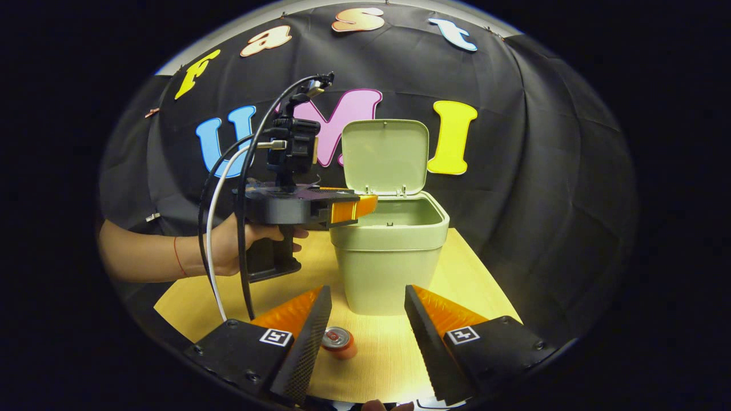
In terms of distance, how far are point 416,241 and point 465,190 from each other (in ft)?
1.63

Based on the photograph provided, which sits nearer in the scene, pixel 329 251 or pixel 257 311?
pixel 257 311

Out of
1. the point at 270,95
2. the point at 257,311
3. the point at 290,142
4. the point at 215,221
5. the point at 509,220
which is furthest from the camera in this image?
the point at 215,221

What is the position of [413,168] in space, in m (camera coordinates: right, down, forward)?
(0.107, -0.110, 0.392)

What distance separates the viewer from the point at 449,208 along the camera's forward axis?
673 millimetres

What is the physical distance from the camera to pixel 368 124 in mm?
349

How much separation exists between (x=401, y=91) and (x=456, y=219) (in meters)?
0.59

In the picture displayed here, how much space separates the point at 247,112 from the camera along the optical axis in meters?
0.44

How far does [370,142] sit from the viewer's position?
37.2 centimetres

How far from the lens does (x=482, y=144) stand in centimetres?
50.8

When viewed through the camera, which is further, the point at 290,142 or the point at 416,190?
the point at 416,190

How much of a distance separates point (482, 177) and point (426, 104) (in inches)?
14.47

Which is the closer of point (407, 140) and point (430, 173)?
point (407, 140)

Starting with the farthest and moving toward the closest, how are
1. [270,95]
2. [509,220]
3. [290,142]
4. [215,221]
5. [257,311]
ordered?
[215,221], [509,220], [270,95], [257,311], [290,142]

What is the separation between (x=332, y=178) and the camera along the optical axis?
60.9 centimetres

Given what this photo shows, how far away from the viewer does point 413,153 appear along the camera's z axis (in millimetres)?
374

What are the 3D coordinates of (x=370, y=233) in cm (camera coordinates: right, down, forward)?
(0.8, 3.5, 25.9)

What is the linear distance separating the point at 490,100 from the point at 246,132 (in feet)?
2.84

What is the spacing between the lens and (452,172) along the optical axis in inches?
22.88

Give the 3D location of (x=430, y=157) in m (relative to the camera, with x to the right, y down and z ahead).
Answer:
(0.215, -0.204, 0.553)

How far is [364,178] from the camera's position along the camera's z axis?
0.42 meters

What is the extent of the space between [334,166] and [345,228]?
38.2 centimetres

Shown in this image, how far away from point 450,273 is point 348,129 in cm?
51.2
